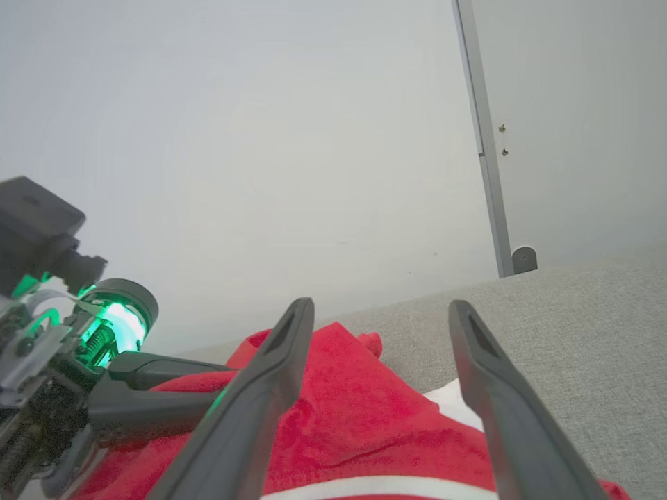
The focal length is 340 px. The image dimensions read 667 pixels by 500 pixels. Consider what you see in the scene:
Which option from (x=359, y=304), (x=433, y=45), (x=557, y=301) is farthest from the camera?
(x=359, y=304)

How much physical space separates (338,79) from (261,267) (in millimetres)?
350

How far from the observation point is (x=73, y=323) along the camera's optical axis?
0.192m

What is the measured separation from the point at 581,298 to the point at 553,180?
37.4cm

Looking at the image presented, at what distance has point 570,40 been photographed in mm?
494

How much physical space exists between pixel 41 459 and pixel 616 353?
0.335 m

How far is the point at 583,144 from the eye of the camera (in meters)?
0.545

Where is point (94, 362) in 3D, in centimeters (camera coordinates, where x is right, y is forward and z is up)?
(-12.3, 19.3, -5.8)

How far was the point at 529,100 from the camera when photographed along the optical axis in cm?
53.9

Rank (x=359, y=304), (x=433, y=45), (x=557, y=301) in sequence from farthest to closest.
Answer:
(x=359, y=304)
(x=433, y=45)
(x=557, y=301)

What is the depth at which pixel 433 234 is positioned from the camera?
22.64 inches

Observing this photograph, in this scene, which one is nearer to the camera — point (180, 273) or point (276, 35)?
point (276, 35)

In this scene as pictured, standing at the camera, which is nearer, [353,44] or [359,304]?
[353,44]

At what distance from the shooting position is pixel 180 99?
574 millimetres

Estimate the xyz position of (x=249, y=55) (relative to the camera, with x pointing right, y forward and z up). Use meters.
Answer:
(-0.124, 0.529, 0.290)

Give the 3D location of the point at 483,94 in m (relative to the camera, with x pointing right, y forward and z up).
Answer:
(0.236, 0.519, 0.245)

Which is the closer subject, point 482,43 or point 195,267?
point 482,43

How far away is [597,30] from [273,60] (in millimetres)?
503

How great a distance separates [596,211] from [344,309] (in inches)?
19.90

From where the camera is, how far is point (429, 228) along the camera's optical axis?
1.878 ft

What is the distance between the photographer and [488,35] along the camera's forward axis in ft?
1.689

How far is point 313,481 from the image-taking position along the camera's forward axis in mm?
168

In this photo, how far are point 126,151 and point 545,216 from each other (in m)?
0.750
